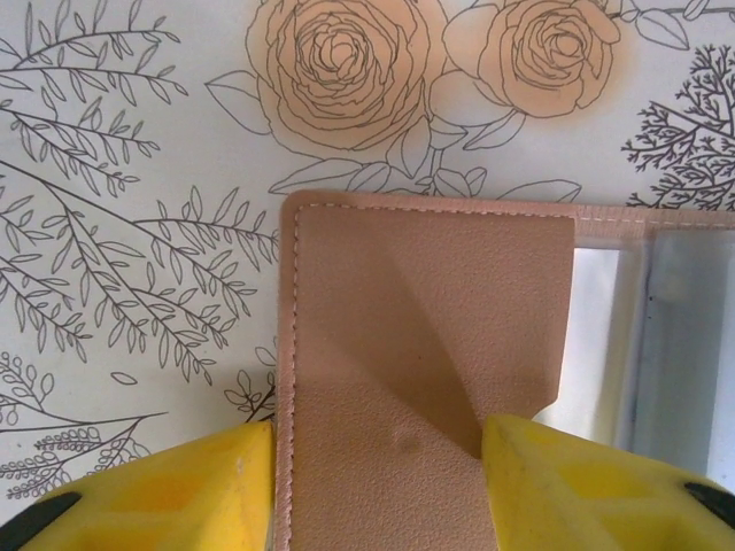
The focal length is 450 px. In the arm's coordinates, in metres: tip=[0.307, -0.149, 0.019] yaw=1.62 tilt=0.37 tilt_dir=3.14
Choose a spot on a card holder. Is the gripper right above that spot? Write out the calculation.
Card holder: pixel (425, 307)
Spot straight below the gripper: (380, 439)
Offset right in the image ≈ 0.009 m
Offset up in the image ≈ 0.028 m
Image right, in the arm's axes = (cos(yaw), sin(yaw)) = (cos(1.62), sin(1.62)) = (-0.049, 0.999)
Image up, in the arm's axes = (-sin(yaw), cos(yaw)) = (-0.999, -0.049)
Move = offset right * image right + offset up * image up = 0.009 * (-0.049, 0.999) + 0.028 * (-0.999, -0.049) = (-0.028, 0.008) m
Target = tip + move = (0.307, -0.149) + (-0.028, 0.008) = (0.279, -0.141) m
Length of the move = sqrt((-0.028)^2 + 0.008^2) = 0.029 m
Lined up (within 0.02 m)? 0.029 >= 0.02, so no
